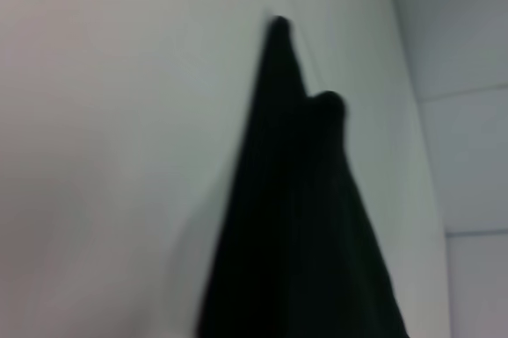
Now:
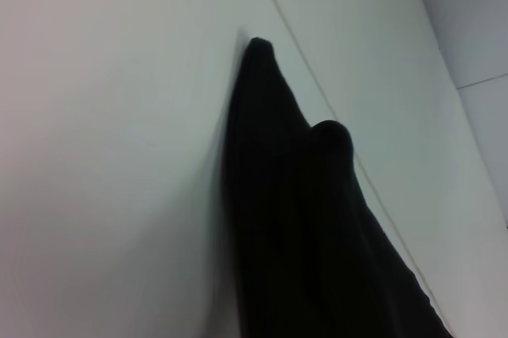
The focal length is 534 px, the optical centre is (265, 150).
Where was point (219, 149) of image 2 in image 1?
[249, 97]
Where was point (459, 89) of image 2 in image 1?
[418, 101]
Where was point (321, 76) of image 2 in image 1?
[317, 61]
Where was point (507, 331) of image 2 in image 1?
[435, 321]
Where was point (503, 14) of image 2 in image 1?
[464, 39]
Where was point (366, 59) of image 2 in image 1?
[350, 56]
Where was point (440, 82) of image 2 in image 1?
[403, 92]
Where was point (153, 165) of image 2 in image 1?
[211, 95]
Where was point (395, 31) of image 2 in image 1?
[372, 37]
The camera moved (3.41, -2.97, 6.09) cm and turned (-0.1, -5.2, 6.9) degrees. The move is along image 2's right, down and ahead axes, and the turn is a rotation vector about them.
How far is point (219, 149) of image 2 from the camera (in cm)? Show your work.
Match in image 1: (249, 97)
Lens distortion: small
With the camera's turn undone = (249, 97) rotated by (0.1, 5.2, -6.9) degrees = (291, 95)
Disparity in x = 291 - 219 = 72 px
Pixels from centre = 291 - 265 = 26 px
Depth = (focal length * move right - pixels from centre * move ahead) / disparity = (534 * 3.41 - 26 * 6.09) / 72 = (1820.94 - 158.34) / 72 = 1662.6 / 72 = 23.1 cm
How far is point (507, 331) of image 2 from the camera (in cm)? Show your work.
Match in image 1: (435, 321)
Lens distortion: small
With the camera's turn undone = (435, 321) rotated by (0.1, 5.2, -6.9) degrees = (510, 301)
Disparity in y = 301 - 331 = -30 px
Pixels from centre = 301 - 150 = 151 px
Depth = (focal length * move down - pixels from centre * move ahead) / disparity = (534 * (-2.97) - 151 * 6.09) / (-30) = (-1585.98 - 919.59) / (-30) = -2505.57 / (-30) = 83.5 cm
